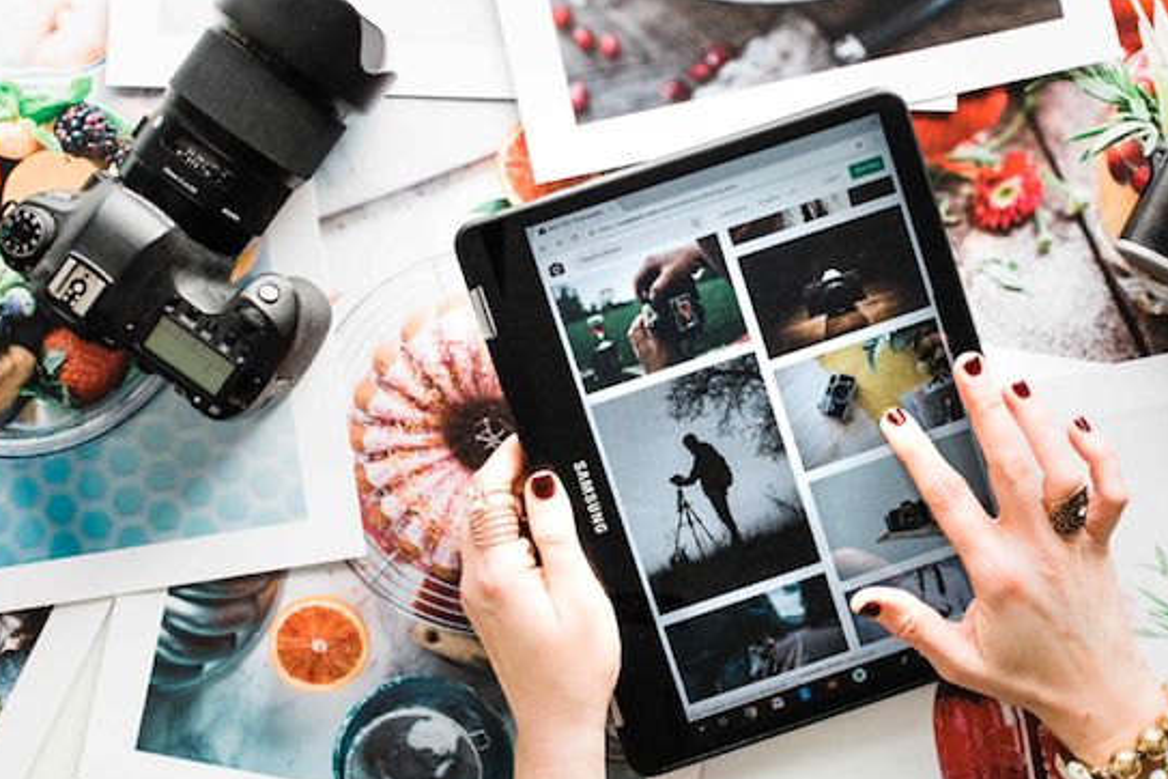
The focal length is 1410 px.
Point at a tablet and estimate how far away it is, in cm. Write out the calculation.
Pixel: (741, 409)
Edges: (728, 145), (753, 739)
Size in pixels = √((753 - 728)² + (739 - 145)²) = 595 px
Actual size ≈ 27.7 cm
Distance from the camera = focal length · actual size / size in pixels = 1410 · 27.7 / 595 = 65.6 cm
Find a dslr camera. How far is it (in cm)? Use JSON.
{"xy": [209, 199], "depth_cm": 64.2}
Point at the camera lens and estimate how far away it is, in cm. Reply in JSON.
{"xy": [257, 104], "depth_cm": 63.4}
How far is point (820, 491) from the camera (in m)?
0.663
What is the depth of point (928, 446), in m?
0.640
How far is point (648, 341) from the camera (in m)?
0.654
